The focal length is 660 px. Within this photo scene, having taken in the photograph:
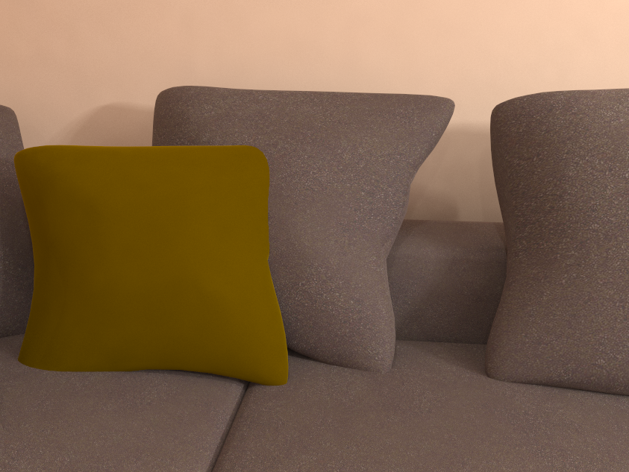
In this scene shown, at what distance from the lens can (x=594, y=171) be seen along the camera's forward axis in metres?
1.27

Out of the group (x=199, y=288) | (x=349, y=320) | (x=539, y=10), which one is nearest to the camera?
(x=199, y=288)

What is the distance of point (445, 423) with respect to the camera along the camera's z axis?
114cm

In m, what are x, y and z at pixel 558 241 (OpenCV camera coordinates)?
(0.48, 0.01, 1.30)

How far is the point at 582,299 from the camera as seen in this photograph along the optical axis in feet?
4.11

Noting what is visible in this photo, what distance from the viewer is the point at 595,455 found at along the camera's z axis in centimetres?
105

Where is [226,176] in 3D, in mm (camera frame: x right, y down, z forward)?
(-184, -125, 1380)

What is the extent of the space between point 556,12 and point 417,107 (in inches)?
21.7

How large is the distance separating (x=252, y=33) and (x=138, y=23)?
1.08ft

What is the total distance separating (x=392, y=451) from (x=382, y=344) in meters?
0.32

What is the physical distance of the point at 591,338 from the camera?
1.24m

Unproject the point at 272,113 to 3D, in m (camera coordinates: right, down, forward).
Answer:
(-0.10, -0.28, 1.53)

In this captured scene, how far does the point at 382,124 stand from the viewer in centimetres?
148

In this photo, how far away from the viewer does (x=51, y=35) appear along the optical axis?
1.91m

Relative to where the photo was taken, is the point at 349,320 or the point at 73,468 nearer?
the point at 73,468

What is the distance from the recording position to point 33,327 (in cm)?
134

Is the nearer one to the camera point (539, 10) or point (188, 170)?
point (188, 170)

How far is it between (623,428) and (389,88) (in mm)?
1073

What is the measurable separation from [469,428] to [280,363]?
15.3 inches

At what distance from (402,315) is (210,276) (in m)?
0.49

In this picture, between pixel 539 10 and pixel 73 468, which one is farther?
pixel 539 10

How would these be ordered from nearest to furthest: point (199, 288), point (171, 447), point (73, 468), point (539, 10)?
1. point (73, 468)
2. point (171, 447)
3. point (199, 288)
4. point (539, 10)

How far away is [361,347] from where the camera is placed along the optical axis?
4.45 ft
